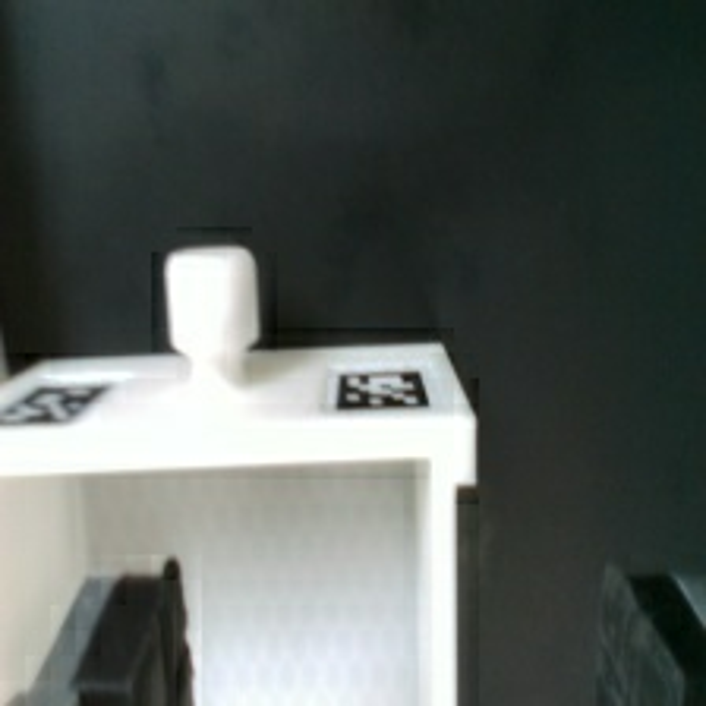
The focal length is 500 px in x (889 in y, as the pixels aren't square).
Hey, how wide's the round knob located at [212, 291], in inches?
0.8 in
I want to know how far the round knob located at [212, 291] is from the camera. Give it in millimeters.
109 mm
